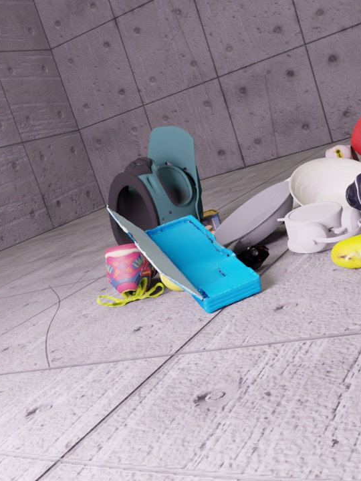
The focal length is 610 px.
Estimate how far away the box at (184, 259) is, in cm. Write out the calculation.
Edge pixels: (107, 207), (222, 308)
Actual span across the line of sight ≈ 23.1 cm
Span in the image = √((222 - 107)² + (308 - 207)²) = 153 px
Depth = focal length × actual span / span in the image = 610 × 23.1 / 153 = 92.1 cm
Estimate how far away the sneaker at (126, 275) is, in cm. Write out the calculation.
Edge pixels: (101, 295), (160, 295)
Actual span across the line of sight ≈ 10.6 cm
Span in the image = 160 - 101 = 59 px
Depth = focal length × actual span / span in the image = 610 × 10.6 / 59 = 109.6 cm
